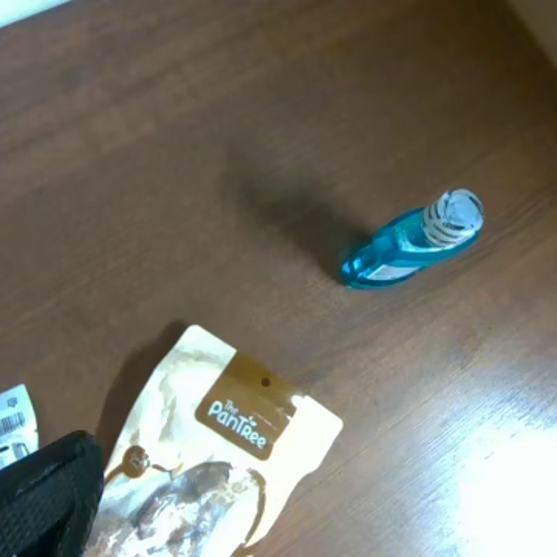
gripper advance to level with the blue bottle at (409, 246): 0.253 m
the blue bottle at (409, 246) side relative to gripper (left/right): Right
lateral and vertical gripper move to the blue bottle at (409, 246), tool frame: Right by 0.046 m, then down by 0.054 m
